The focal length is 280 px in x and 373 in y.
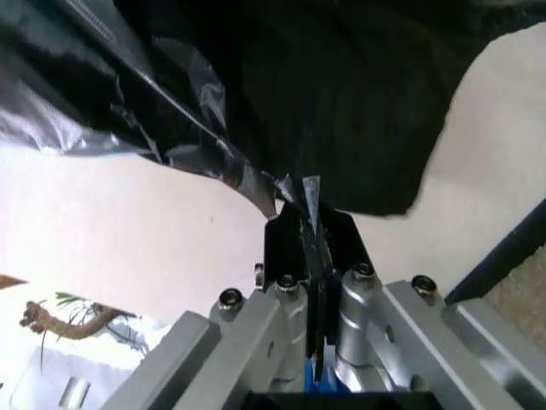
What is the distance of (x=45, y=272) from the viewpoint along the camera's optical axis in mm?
528

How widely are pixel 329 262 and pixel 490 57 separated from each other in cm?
32.3

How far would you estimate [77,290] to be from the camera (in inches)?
21.89

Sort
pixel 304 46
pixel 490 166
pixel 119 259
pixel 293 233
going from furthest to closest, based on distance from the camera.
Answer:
pixel 119 259
pixel 490 166
pixel 304 46
pixel 293 233

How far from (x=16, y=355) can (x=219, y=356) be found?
1.36m

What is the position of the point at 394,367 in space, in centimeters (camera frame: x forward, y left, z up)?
(7.6, -3.4, -3.3)

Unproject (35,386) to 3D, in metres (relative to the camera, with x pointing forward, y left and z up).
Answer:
(0.972, 0.835, -0.474)

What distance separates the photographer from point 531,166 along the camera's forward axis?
0.36 meters

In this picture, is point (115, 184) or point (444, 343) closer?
point (444, 343)

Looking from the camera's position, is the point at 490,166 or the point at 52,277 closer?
the point at 490,166

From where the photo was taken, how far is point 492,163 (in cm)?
36.4

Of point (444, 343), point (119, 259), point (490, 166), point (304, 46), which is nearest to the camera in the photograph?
point (444, 343)

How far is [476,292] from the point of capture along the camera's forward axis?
485 mm

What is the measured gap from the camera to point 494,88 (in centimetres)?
31.4

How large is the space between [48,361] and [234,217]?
1.05 m

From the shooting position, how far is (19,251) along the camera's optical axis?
1.639ft

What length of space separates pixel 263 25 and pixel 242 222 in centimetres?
24.3

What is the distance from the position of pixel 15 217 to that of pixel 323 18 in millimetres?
535

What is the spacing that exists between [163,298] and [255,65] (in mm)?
430

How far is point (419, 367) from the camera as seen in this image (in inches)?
2.57

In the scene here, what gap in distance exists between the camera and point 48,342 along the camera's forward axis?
1.04 metres

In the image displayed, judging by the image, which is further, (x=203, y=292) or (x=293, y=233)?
(x=203, y=292)

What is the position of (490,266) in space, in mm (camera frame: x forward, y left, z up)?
(456, -365, -73)
